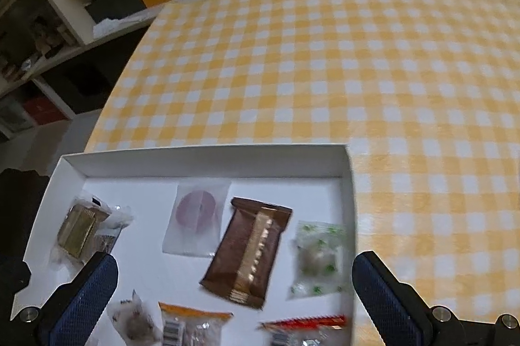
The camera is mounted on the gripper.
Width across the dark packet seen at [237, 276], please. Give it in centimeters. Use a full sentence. To fit around the dark packet seen at [237, 276], the fingers should spread 4.8 centimeters.
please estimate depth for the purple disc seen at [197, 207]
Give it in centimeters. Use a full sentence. The estimated depth of the purple disc seen at [197, 207] from the camera is 27.1 centimeters.
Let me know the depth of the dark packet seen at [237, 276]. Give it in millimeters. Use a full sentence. In this image, the depth of the dark packet seen at [237, 276] is roughly 217 millimeters.
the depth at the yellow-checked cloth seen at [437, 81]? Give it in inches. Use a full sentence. The range from the camera to the yellow-checked cloth seen at [437, 81] is 10.1 inches.
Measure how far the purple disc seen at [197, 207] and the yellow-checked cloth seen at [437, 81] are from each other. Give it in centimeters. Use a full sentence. The 3D distance between the purple disc seen at [197, 207] and the yellow-checked cloth seen at [437, 81] comes to 30.9 centimeters.
